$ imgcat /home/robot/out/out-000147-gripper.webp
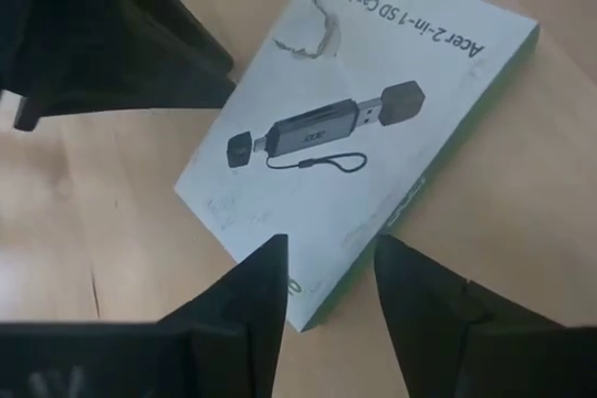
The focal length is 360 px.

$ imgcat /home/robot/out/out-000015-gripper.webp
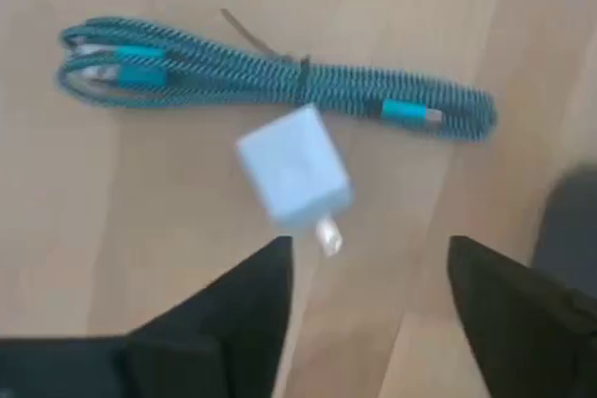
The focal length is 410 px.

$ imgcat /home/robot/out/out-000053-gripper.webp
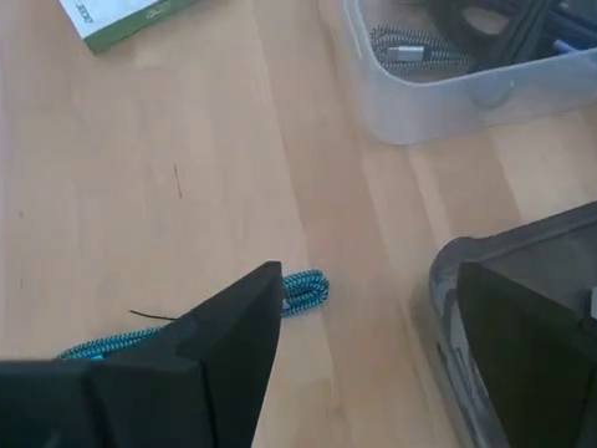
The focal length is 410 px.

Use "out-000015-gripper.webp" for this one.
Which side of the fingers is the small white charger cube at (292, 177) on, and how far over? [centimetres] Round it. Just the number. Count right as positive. -2
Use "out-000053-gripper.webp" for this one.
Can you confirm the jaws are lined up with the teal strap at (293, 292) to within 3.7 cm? no
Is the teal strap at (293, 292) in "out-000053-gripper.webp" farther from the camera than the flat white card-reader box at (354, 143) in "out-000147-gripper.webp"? yes
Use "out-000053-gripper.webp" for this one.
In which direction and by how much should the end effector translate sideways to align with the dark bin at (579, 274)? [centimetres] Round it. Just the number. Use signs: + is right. 15
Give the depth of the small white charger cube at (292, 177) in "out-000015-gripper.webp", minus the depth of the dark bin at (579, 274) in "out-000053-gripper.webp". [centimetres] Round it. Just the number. -11
